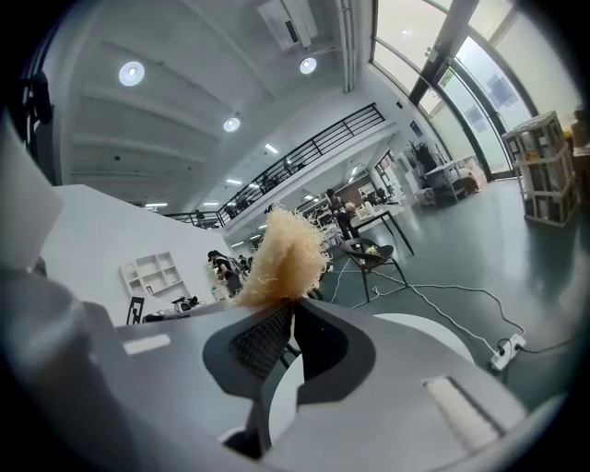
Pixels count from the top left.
the spot at column 358, row 128 camera range (feet): 11.4
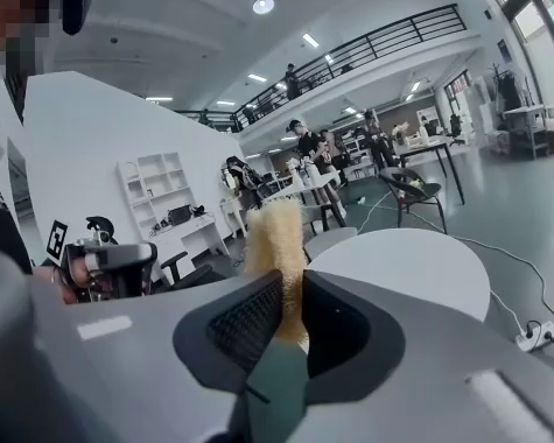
the spot at column 165, row 170 camera range (feet): 8.8
